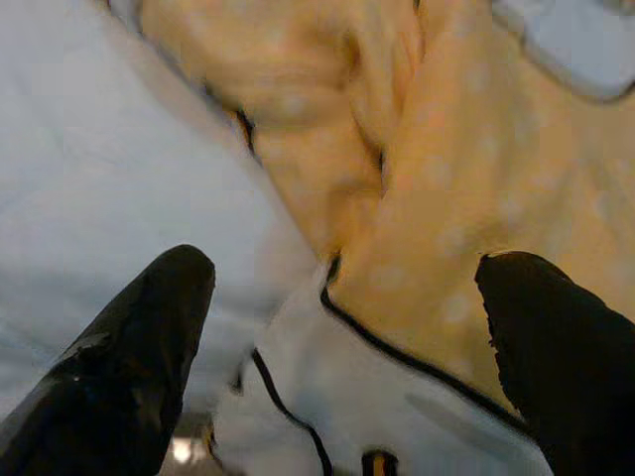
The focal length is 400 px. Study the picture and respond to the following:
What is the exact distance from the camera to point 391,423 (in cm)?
17.8

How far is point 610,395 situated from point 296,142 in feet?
0.622

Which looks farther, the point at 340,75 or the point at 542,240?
the point at 340,75

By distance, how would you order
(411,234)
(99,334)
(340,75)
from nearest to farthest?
1. (99,334)
2. (411,234)
3. (340,75)

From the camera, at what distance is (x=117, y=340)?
0.065 m

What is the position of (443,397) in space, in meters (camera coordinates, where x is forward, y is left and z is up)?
(0.166, -0.051, -0.066)

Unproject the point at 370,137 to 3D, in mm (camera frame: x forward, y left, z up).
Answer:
(212, -28, 52)

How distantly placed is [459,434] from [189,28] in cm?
25.5

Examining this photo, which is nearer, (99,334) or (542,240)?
(99,334)

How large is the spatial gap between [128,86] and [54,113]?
0.152 ft

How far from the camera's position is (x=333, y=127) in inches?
8.74

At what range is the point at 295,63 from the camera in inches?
8.74

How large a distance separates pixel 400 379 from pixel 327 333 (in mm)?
36

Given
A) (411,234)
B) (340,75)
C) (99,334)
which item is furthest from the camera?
(340,75)

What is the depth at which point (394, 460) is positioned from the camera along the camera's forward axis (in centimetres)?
18.3

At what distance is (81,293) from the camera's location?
0.741 ft

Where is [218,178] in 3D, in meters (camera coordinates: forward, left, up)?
(0.235, 0.058, 0.033)

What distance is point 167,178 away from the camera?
9.20 inches

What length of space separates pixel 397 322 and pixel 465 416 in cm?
5.1

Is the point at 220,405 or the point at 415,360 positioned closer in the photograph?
the point at 415,360

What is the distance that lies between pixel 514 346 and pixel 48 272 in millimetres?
236

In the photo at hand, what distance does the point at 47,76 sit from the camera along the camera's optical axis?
0.255 metres

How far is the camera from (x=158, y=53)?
10.53 inches
